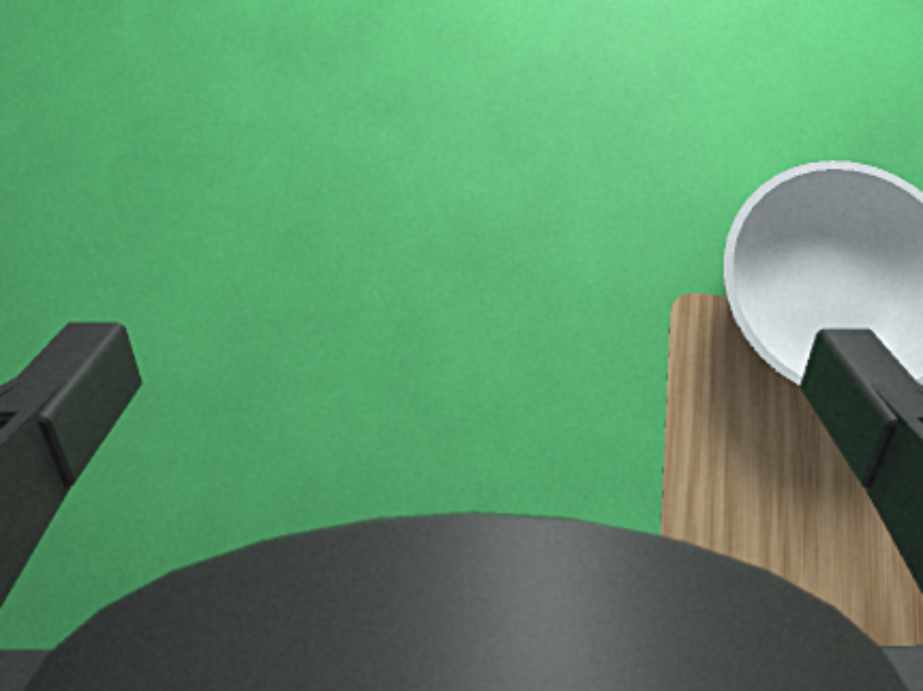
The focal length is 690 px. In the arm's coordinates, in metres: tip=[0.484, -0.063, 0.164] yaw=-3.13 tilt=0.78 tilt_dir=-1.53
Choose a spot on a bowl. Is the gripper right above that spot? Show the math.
Bowl: at (849, 268)
Going straight down, the gripper lands at: (485, 414)
Error right in the image: about 0.130 m
Error up in the image: about 0.052 m
Image right, in the arm's axes = (cos(yaw), sin(yaw)) = (cos(-3.13), sin(-3.13)) = (-1.000, -0.012)
Image up, in the arm's axes = (-sin(yaw), cos(yaw)) = (0.012, -1.000)
Move = error right * image right + error up * image up = 0.130 * (-1.000, -0.012) + 0.052 * (0.012, -1.000) = (-0.129, -0.054) m
New position = tip + move = (0.484, -0.063) + (-0.129, -0.054) = (0.355, -0.117) m
Length of the move = sqrt((-0.129)^2 + (-0.054)^2) = 0.140 m
Lined up (within 0.02 m)? 0.140 >= 0.02, so no
